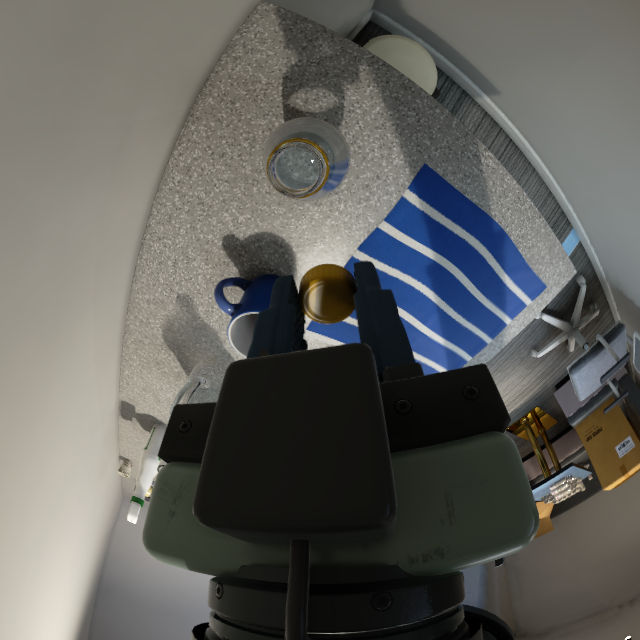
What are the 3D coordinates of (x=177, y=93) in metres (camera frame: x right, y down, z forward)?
(-0.148, -0.235, 0.209)

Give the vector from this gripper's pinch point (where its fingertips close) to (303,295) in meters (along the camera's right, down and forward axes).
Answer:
(-0.013, 0.004, -0.011)

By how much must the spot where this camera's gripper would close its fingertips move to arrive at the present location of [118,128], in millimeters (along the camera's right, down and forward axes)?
(-174, -145, 6)

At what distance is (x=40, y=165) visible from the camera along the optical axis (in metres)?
0.10

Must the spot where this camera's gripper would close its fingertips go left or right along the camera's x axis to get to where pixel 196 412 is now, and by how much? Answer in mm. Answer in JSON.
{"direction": "left", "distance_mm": 41}

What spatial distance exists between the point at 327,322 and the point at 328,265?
0.101 feet

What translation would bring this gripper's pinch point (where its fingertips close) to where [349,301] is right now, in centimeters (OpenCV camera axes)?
(1.1, 0.7, -0.9)

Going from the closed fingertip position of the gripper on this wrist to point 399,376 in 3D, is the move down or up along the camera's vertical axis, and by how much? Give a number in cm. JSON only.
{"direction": "down", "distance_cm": 3.3}

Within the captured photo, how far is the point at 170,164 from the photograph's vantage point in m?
0.29

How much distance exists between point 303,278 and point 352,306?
0.03 meters

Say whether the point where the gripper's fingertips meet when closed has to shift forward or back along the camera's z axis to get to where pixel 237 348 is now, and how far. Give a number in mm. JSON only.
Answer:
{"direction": "forward", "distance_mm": 191}

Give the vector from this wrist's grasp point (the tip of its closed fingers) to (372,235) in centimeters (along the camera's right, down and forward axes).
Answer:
(6.2, -9.1, 19.6)

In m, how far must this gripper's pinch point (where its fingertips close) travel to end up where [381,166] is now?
0.23

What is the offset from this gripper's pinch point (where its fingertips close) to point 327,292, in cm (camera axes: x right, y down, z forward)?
(-0.1, 0.3, -1.2)

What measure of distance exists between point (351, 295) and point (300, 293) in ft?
0.09

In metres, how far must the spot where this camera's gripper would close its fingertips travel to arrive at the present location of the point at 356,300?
0.04

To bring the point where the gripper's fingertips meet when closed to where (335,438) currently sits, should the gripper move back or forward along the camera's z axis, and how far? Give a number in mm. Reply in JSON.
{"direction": "back", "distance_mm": 116}

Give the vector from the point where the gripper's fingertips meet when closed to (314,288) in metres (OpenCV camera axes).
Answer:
(-0.007, 0.001, -0.013)

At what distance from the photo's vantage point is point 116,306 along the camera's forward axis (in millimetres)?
379

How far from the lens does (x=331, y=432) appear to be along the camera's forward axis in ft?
0.14
